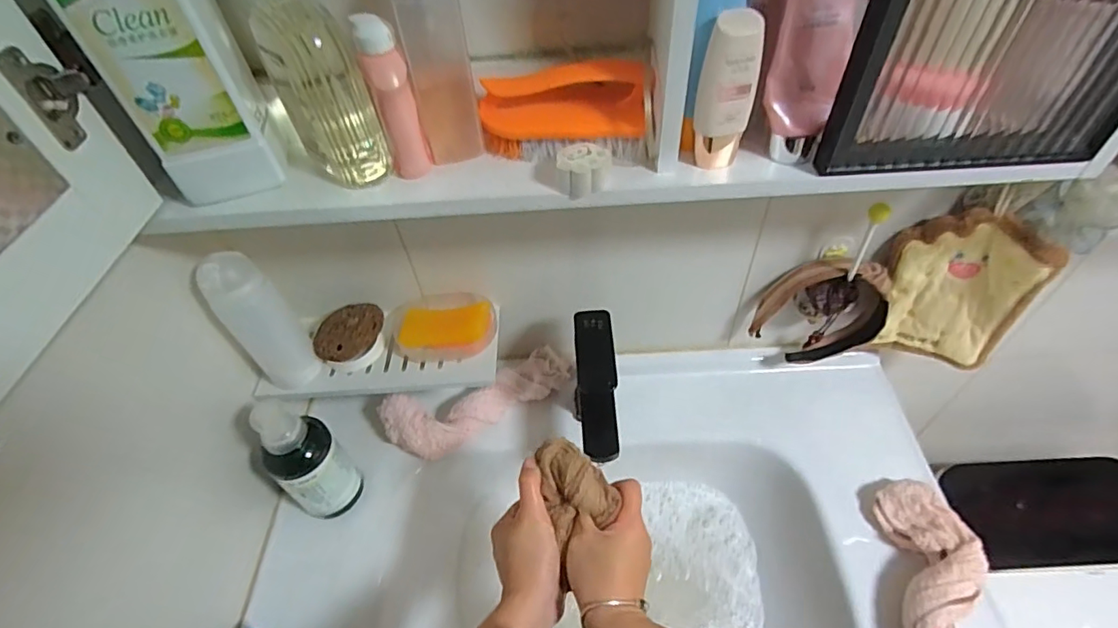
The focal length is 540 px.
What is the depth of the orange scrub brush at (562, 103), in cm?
43.0
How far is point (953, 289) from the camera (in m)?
0.59
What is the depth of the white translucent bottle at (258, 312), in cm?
56.4
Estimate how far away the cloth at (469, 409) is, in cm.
70.0
